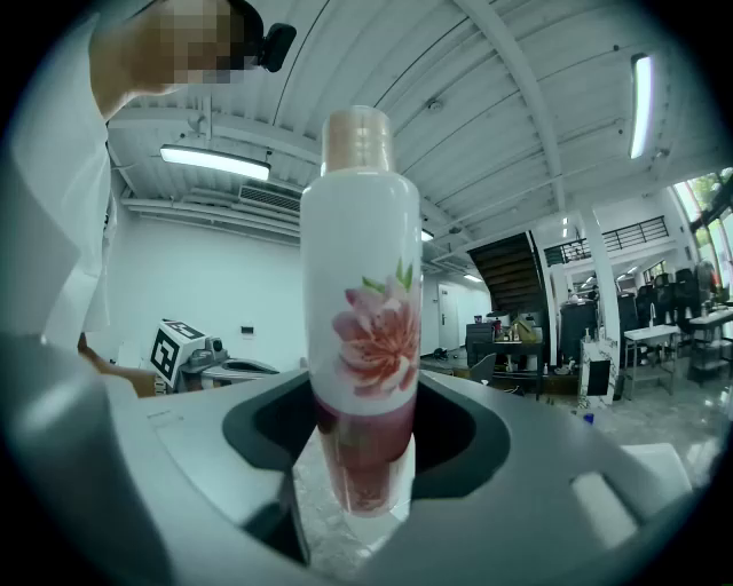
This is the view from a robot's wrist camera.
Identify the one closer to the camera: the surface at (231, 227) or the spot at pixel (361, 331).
The spot at pixel (361, 331).

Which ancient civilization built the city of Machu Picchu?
The Inca

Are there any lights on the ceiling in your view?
Yes, there are.

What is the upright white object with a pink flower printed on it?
It is a bottle with a shiny cap.

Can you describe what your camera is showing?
A white bottle with a flower design stands close up at my gripper, with a person in white beside it and a large room with a white ceiling, bright lights, tables and windows behind.

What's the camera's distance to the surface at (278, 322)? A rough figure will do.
About 8 feet.

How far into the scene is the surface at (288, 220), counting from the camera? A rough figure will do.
About 7 feet.

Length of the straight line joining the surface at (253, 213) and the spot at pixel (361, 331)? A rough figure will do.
About 9 feet.

